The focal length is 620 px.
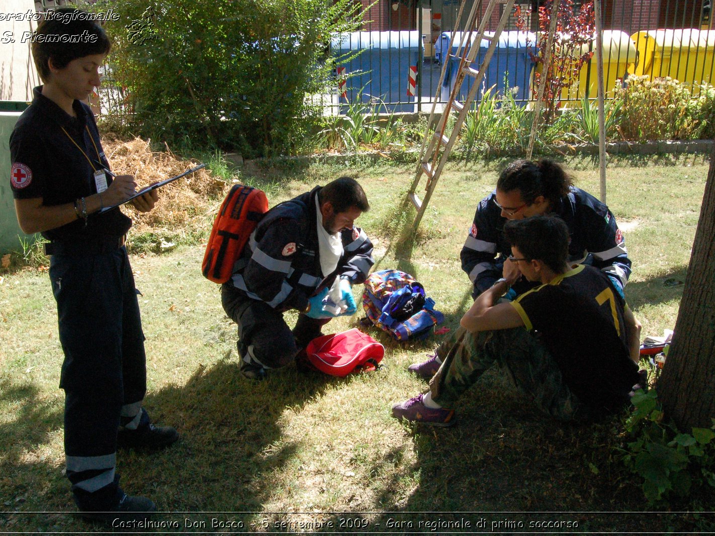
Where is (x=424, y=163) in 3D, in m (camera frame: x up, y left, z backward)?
(1.05, -0.67, -6.29)

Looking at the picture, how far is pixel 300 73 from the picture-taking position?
26.2 ft

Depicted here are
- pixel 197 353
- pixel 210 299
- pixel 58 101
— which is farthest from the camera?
pixel 210 299

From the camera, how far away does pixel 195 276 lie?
17.1 feet

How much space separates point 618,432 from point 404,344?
1617 millimetres

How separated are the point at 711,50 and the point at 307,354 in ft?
32.1

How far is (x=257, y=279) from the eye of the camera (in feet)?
10.9

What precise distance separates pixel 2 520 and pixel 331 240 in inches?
80.1

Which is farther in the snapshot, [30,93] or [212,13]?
[30,93]

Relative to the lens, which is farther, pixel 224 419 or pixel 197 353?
pixel 197 353

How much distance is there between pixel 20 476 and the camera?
9.34 feet

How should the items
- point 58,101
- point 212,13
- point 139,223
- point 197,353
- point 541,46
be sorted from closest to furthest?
point 58,101 → point 197,353 → point 139,223 → point 212,13 → point 541,46

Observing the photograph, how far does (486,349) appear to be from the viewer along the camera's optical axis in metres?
2.79

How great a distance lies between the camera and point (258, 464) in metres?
2.99

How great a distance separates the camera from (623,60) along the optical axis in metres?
10.5

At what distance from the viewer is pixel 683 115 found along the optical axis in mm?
8828

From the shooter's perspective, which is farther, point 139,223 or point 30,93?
point 30,93

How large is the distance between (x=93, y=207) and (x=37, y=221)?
20 centimetres

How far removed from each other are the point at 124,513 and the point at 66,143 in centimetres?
151

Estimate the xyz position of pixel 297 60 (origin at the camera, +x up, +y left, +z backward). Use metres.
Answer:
(2.66, 0.77, -7.96)

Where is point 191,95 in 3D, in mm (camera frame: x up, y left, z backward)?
(2177, 2105, -7826)

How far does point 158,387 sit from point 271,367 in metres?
0.69

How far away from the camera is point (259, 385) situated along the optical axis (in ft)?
11.9
